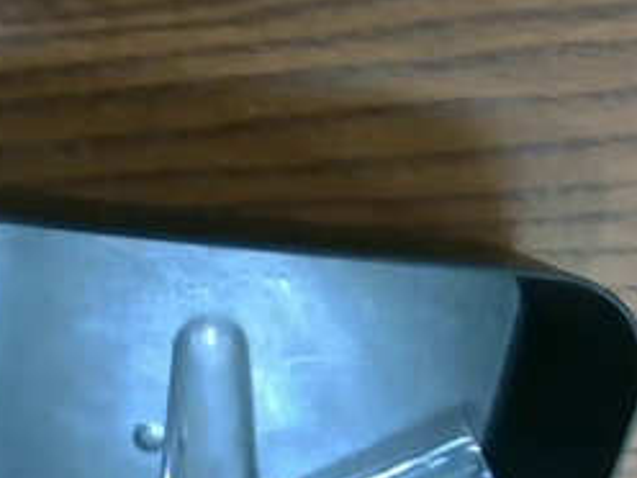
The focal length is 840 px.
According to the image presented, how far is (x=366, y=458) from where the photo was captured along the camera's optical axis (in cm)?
20.7

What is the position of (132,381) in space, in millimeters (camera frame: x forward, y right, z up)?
(196, -45, -34)

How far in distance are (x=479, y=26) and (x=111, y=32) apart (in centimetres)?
7.6

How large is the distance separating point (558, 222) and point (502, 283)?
0.059 feet

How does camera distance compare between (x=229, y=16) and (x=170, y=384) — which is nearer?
(x=229, y=16)

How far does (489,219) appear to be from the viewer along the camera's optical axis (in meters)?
0.194

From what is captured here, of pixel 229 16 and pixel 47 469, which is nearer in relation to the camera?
pixel 229 16

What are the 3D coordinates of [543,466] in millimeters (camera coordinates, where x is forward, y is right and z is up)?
(187, 48, -50)

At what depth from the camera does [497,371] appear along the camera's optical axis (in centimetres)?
20.3

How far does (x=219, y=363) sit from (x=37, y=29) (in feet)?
0.275

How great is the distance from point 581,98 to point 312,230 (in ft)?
0.205

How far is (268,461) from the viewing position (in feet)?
0.674

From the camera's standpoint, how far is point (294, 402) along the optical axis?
20.1 cm

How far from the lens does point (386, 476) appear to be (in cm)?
20.8

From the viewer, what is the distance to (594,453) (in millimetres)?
170

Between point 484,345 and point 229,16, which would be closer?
point 229,16

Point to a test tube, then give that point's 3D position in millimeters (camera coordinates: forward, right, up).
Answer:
(209, 417), at (196, -26, -43)

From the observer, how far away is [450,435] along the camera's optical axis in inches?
8.13
